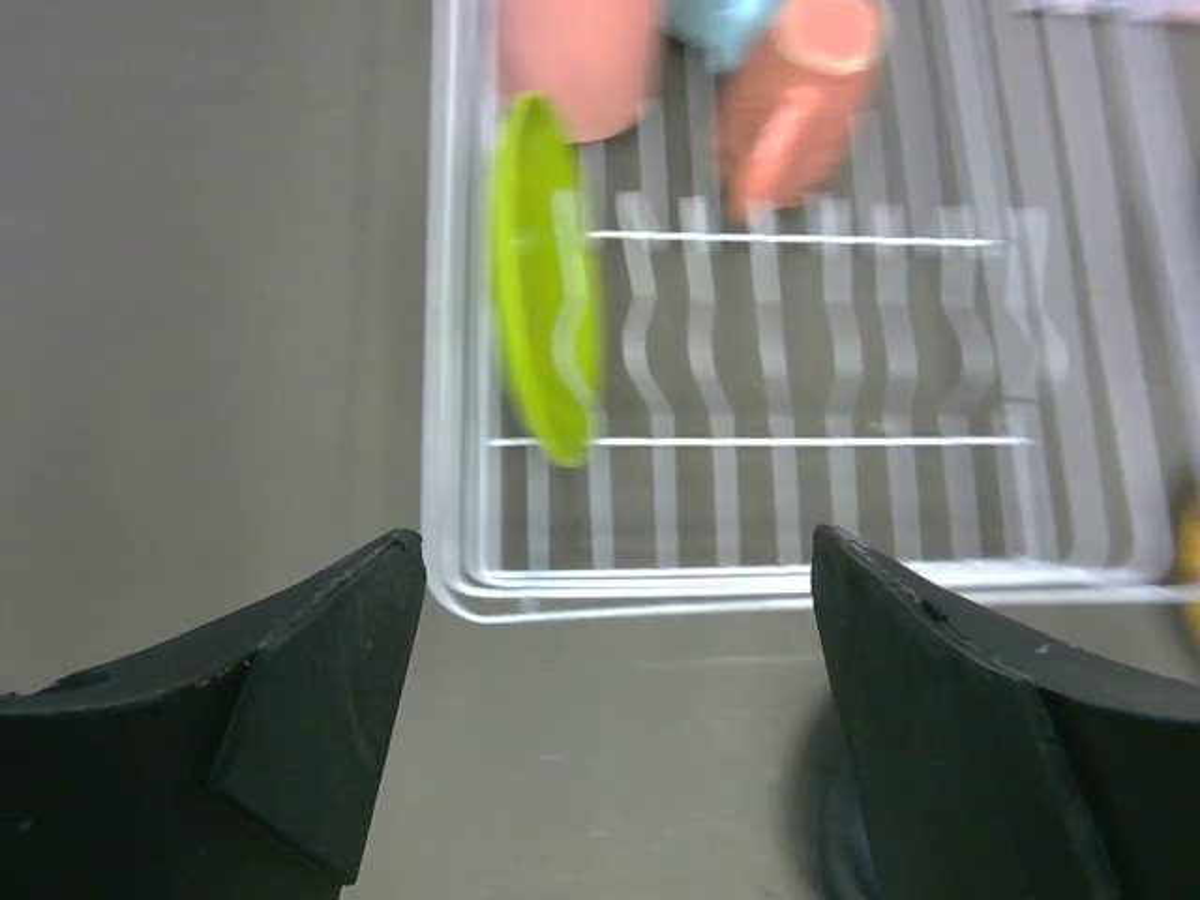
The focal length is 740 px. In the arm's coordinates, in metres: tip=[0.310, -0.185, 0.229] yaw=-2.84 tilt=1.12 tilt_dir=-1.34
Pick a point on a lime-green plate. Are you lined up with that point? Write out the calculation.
Lime-green plate: pixel (548, 276)
Where the gripper would land if lowered vertically: (558, 598)
Gap right in the image ≈ -0.011 m
Gap up in the image ≈ 0.121 m
Image right, in the arm's axes = (cos(yaw), sin(yaw)) = (cos(-2.84), sin(-2.84)) = (-0.955, -0.297)
Image up, in the arm's axes = (-sin(yaw), cos(yaw)) = (0.297, -0.955)
Move = gap right * image right + gap up * image up = -0.011 * (-0.955, -0.297) + 0.121 * (0.297, -0.955) = (0.046, -0.112) m
New position = tip + move = (0.310, -0.185) + (0.046, -0.112) = (0.356, -0.297) m
Length of the move = sqrt(0.046^2 + (-0.112)^2) = 0.121 m
Lined up (within 0.02 m)? 0.121 >= 0.02, so no
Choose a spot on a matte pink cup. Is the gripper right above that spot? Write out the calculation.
Matte pink cup: pixel (582, 51)
Where the gripper would land if lowered vertically: (558, 598)
Gap right in the image ≈ 0.002 m
Gap up in the image ≈ 0.237 m
Image right, in the arm's axes = (cos(yaw), sin(yaw)) = (cos(-2.84), sin(-2.84)) = (-0.955, -0.297)
Image up, in the arm's axes = (-sin(yaw), cos(yaw)) = (0.297, -0.955)
Move = gap right * image right + gap up * image up = 0.002 * (-0.955, -0.297) + 0.237 * (0.297, -0.955) = (0.068, -0.227) m
New position = tip + move = (0.310, -0.185) + (0.068, -0.227) = (0.378, -0.412) m
Length of the move = sqrt(0.068^2 + (-0.227)^2) = 0.237 m
Lined up (within 0.02 m)? 0.237 >= 0.02, so no
